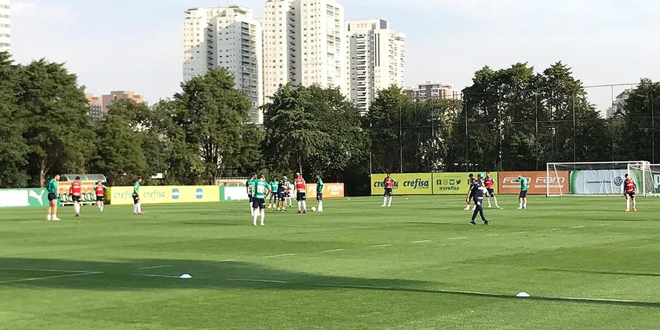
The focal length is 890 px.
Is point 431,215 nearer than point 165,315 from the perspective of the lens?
No

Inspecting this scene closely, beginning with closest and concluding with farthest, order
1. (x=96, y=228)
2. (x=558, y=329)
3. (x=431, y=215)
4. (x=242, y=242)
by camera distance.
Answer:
(x=558, y=329)
(x=242, y=242)
(x=96, y=228)
(x=431, y=215)

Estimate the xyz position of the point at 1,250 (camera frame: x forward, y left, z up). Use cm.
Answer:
(2067, 765, -199)

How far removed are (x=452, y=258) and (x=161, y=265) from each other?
5590mm

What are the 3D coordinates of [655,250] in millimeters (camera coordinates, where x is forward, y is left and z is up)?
(18572, -6804, -1792)

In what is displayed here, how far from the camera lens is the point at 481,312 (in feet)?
34.0

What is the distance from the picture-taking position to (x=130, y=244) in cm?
2225

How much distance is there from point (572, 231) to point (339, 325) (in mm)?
17351

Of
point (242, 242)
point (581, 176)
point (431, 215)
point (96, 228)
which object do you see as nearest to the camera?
point (242, 242)

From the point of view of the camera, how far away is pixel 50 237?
2523 centimetres

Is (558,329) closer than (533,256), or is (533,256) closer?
(558,329)

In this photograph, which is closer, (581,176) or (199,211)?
(199,211)

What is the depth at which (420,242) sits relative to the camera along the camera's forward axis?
70.8 ft

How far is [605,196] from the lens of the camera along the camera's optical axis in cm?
6939

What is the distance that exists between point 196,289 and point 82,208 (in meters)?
42.1

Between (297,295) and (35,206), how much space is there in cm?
5186

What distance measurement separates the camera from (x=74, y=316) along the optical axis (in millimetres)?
10411

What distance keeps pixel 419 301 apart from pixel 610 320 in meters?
2.51

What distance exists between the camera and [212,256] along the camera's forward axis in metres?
18.4

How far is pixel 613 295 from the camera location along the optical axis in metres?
11.7

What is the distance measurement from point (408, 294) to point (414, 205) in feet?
129

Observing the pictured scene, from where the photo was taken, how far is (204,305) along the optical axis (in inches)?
437

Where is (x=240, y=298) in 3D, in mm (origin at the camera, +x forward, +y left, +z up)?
(11762, 1180, -1767)
